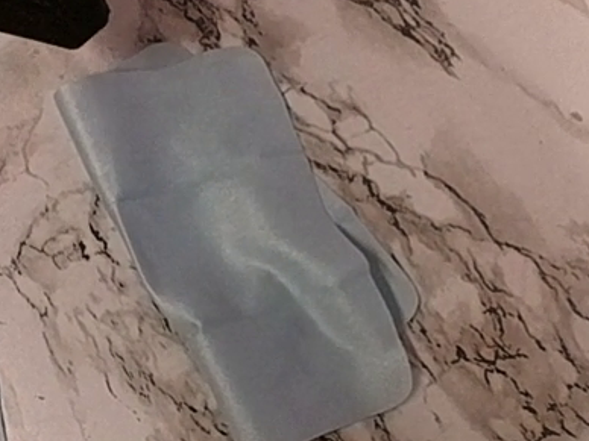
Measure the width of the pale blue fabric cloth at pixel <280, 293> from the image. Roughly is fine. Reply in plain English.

The pale blue fabric cloth at pixel <280, 293> measures 7 centimetres across.

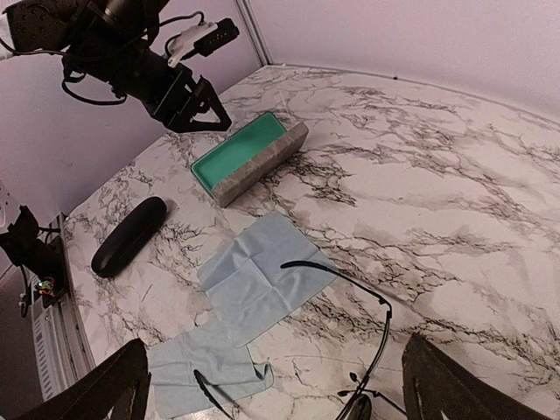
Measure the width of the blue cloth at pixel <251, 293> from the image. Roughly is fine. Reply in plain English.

The blue cloth at pixel <251, 293> measures 13 centimetres across.

